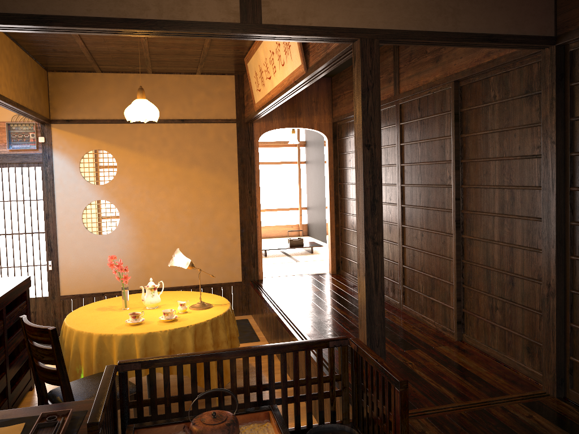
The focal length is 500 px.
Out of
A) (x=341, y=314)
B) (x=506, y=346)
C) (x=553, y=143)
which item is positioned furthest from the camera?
(x=341, y=314)

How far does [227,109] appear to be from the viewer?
6233 millimetres

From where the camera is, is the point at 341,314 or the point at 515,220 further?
the point at 341,314

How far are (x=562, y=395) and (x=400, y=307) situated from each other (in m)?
2.02

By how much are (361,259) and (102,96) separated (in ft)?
14.6

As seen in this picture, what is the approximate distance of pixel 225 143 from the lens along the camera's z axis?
6.25m

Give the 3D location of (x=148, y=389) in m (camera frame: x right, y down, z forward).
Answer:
(-1.03, 1.36, 3.66)

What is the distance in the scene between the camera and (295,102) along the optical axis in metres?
6.43

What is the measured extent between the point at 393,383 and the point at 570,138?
1.75 m

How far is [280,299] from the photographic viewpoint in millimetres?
5368

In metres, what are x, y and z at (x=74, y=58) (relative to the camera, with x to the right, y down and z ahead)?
(-2.23, -1.49, 5.20)

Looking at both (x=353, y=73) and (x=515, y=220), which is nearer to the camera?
(x=353, y=73)

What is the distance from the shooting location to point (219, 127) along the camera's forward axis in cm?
622

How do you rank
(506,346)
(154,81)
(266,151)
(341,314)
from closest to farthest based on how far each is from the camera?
(506,346) < (341,314) < (154,81) < (266,151)

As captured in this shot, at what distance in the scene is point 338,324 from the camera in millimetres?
4433

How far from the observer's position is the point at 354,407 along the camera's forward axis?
8.18 feet

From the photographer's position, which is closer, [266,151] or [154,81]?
[154,81]

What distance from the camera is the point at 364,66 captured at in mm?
2524

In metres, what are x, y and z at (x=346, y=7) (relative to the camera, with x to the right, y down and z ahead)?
(0.29, -0.97, 2.50)

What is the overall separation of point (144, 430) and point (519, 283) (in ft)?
8.01

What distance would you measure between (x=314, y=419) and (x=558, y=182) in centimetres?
229

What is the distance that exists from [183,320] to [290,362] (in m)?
1.09

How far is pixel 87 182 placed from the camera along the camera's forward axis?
19.3ft
